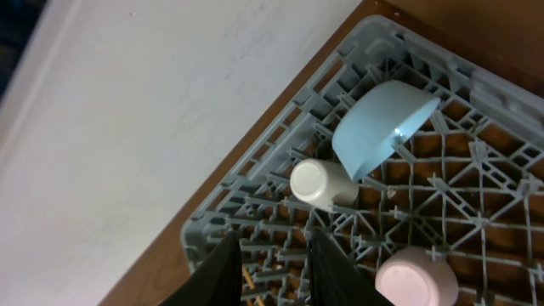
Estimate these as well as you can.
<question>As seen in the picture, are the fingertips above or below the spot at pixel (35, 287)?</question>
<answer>The fingertips appear above the spot at pixel (35, 287) in the picture.</answer>
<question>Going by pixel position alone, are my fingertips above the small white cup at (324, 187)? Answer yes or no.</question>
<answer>No.</answer>
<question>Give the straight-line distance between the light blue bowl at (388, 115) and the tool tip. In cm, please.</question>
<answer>The gap is 21 cm.</answer>
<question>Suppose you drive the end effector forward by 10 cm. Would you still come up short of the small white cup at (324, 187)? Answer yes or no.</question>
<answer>yes</answer>
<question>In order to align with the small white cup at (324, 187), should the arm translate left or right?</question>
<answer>Right for the small white cup at (324, 187).</answer>
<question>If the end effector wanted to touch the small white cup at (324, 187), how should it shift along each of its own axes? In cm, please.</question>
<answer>The gripper should go 7 cm right, 11 cm down and 23 cm forward.</answer>
